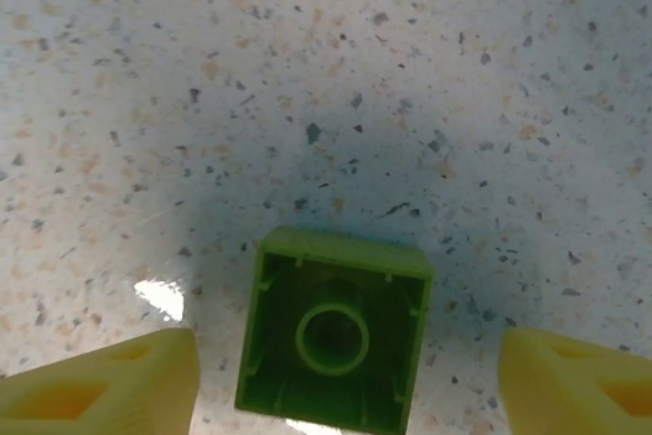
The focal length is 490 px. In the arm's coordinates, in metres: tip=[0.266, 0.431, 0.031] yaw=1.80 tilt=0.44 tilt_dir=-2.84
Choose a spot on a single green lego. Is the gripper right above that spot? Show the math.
Single green lego: pixel (337, 330)
Where the gripper would land: (347, 352)
Offset right in the picture ≈ -0.003 m
Offset up in the picture ≈ 0.002 m
Picture right, in the arm's axes = (cos(yaw), sin(yaw)) = (cos(1.80), sin(1.80)) = (-0.227, 0.974)
Picture up, in the arm's axes = (-sin(yaw), cos(yaw)) = (-0.974, -0.227)
Move = offset right · picture right + offset up · picture up = -0.003 · (-0.227, 0.974) + 0.002 · (-0.974, -0.227) = (-0.001, -0.003) m
New position = tip + move = (0.266, 0.431) + (-0.001, -0.003) = (0.265, 0.428) m
Length of the move = √((-0.001)² + (-0.003)²) = 0.003 m
Lined up (within 0.02 m)? 0.003 < 0.02, so yes
